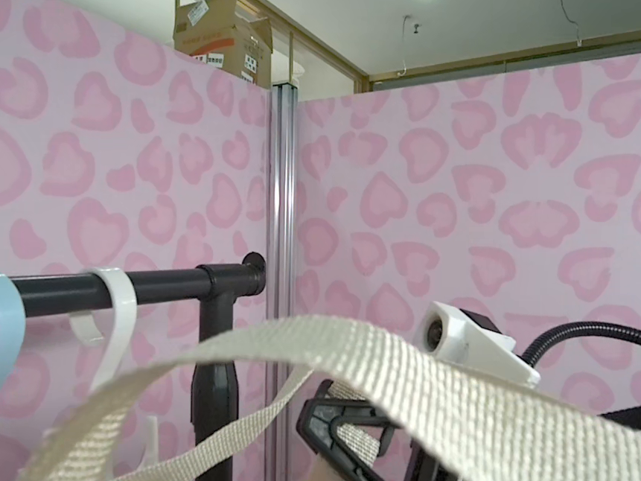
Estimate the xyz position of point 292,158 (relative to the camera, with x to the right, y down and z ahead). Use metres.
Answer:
(-0.043, -0.115, 0.769)

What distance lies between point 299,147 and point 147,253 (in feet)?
0.963

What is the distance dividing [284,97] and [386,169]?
190 mm

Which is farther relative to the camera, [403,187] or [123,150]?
[403,187]

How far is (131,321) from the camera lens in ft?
0.863

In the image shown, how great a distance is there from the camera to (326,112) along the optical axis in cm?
76.2

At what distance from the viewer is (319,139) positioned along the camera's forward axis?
2.517ft

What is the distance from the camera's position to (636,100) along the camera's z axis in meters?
0.574

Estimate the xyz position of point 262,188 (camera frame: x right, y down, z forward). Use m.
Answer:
(-0.088, -0.072, 0.768)

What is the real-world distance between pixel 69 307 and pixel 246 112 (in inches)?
20.75

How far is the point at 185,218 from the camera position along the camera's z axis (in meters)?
0.643

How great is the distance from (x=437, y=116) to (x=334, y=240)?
0.223m

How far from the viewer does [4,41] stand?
1.531 feet

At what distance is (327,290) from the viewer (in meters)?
0.764

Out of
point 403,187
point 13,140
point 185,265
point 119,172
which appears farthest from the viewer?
point 403,187

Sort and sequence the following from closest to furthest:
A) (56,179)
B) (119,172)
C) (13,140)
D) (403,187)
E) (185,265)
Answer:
(13,140)
(56,179)
(119,172)
(185,265)
(403,187)

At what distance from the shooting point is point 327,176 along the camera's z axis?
761 millimetres

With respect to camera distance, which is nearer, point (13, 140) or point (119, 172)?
point (13, 140)

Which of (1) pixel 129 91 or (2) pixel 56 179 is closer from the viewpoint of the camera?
(2) pixel 56 179

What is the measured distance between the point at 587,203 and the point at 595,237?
0.131 ft

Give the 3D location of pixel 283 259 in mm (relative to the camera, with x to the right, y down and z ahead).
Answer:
(-57, 29, 768)

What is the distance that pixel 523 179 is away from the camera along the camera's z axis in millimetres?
631

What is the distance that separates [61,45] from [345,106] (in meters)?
0.375
